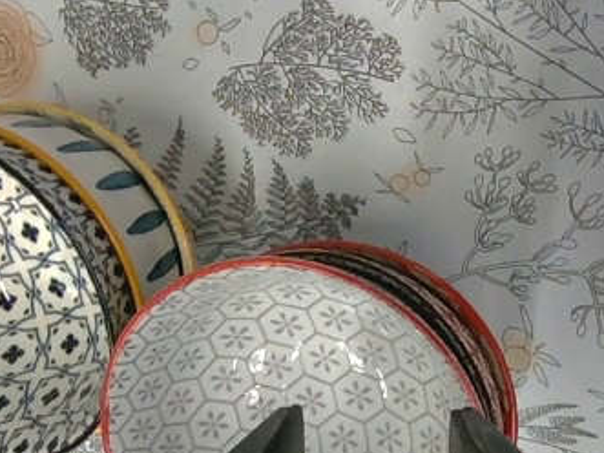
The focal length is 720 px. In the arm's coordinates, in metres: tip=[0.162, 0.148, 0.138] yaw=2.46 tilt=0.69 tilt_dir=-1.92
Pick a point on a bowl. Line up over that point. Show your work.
Bowl: at (252, 337)
Where the gripper would land: (471, 300)
Offset right in the picture ≈ -0.066 m
Offset up in the picture ≈ -0.005 m
Picture right, in the arm's axes = (cos(yaw), sin(yaw)) = (cos(2.46), sin(2.46)) = (-0.777, 0.630)
Picture up, in the arm's axes = (-sin(yaw), cos(yaw)) = (-0.630, -0.777)
Move = offset right · picture right + offset up · picture up = -0.066 · (-0.777, 0.630) + (-0.005) · (-0.630, -0.777) = (0.054, -0.038) m
Goal = tip + move = (0.162, 0.148) + (0.054, -0.038) = (0.216, 0.110) m
Length of the move = √(0.054² + (-0.038)²) = 0.066 m
Lined up before moving (within 0.02 m)? 0.066 ≥ 0.02, so no
